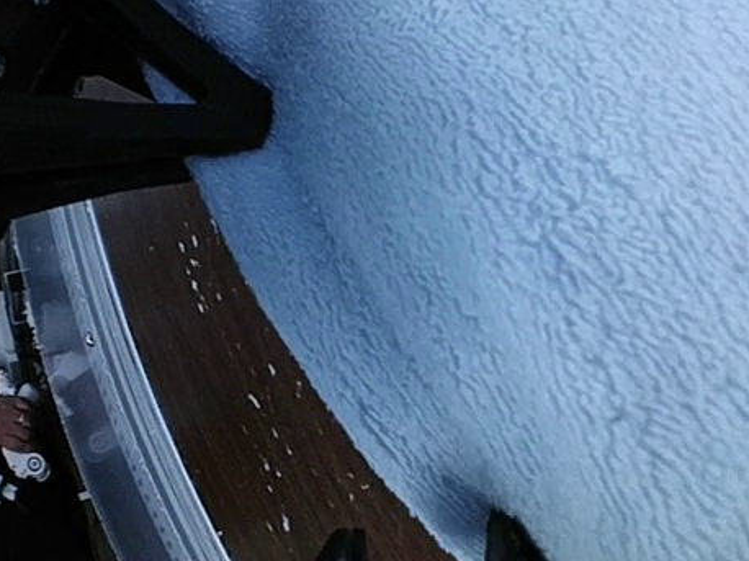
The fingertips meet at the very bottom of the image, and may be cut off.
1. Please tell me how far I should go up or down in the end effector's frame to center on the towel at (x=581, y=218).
6.3 centimetres up
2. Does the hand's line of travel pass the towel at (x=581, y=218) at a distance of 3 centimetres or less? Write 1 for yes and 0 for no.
0
